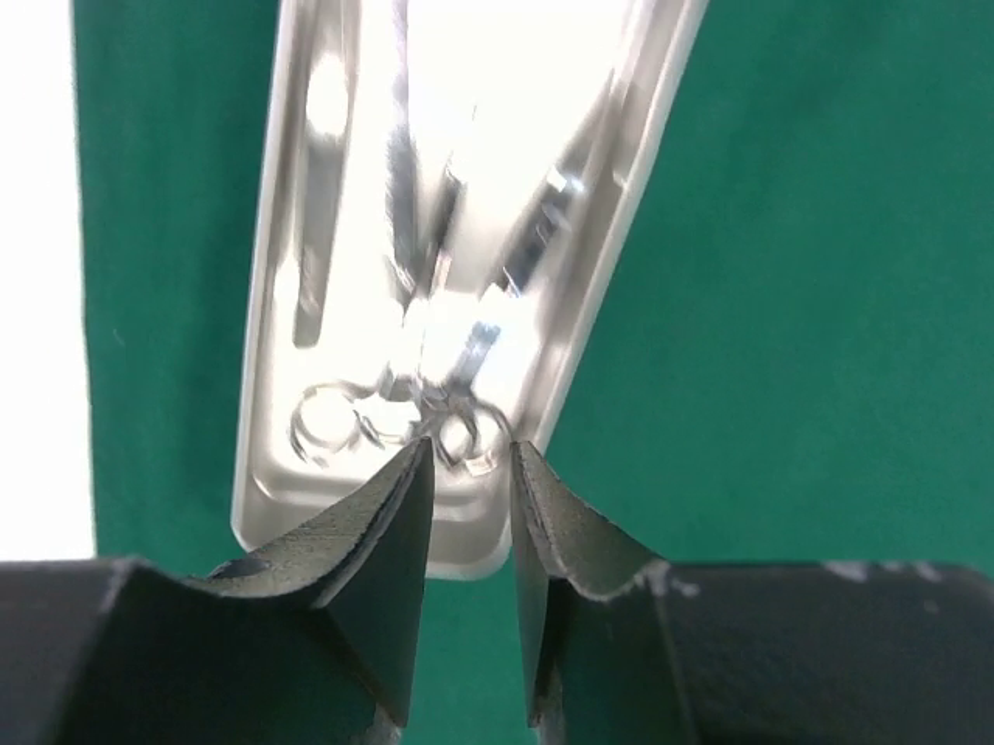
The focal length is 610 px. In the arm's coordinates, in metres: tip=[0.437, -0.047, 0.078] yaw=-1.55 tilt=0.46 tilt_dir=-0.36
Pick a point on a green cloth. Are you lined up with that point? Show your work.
Green cloth: at (781, 396)
Where the gripper would land: (449, 354)
Offset right in the image: about 0.126 m
Offset up in the image: about -0.028 m
Image right, in the arm's axes = (cos(yaw), sin(yaw)) = (cos(-1.55), sin(-1.55)) = (0.021, -1.000)
Image up, in the arm's axes = (-sin(yaw), cos(yaw)) = (1.000, 0.021)
Move = offset right * image right + offset up * image up = 0.126 * (0.021, -1.000) + (-0.028) * (1.000, 0.021) = (-0.025, -0.127) m
Goal = tip + move = (0.437, -0.047) + (-0.025, -0.127) = (0.412, -0.174) m
Length of the move = sqrt((-0.025)^2 + (-0.127)^2) = 0.129 m
Lined up (within 0.02 m)? 0.129 >= 0.02, so no
